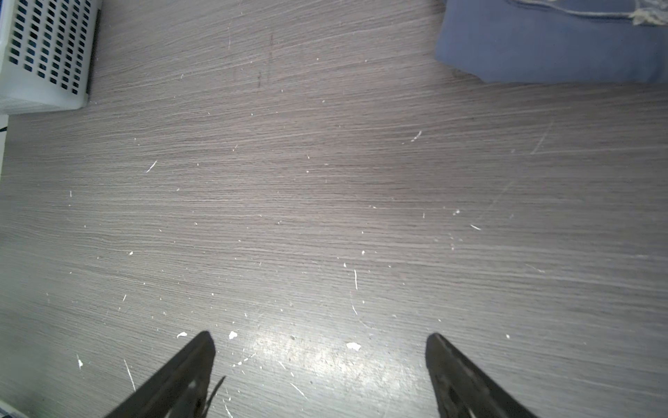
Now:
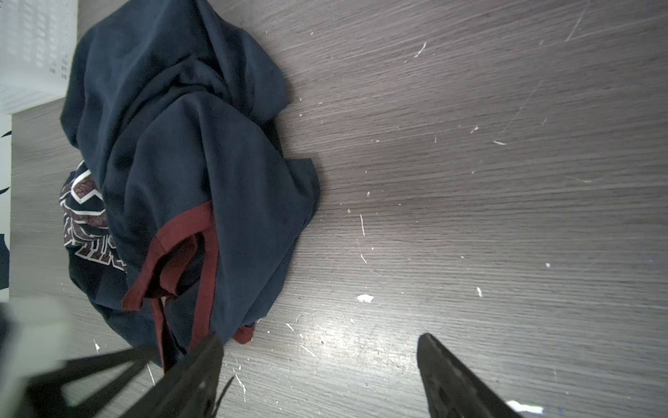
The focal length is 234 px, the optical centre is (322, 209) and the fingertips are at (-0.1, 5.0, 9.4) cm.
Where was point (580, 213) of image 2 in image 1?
[534, 296]
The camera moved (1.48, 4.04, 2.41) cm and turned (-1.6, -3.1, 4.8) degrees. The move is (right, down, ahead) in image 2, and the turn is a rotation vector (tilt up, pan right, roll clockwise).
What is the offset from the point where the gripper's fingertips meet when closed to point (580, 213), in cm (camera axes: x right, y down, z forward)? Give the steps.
Match in image 1: (534, 296)
Lens distortion: small, but non-square pixels can throw off triangulation
Estimated depth ≈ 14.4 cm
Right of the camera = (x − centre x) × depth ÷ focal length = (580 − 322) × 14.4 ÷ 234 = 15.9 cm
Down from the camera = (y − centre y) × depth ÷ focal length = (213 − 209) × 14.4 ÷ 234 = 0.2 cm
From the fingertips = (right, down, depth) − fingertips = (15.9, 0.2, 14.4) − (-0.1, 5.0, 9.4) = (16.0, -4.8, 5.0) cm
Would closing now pinch that exact spot? no
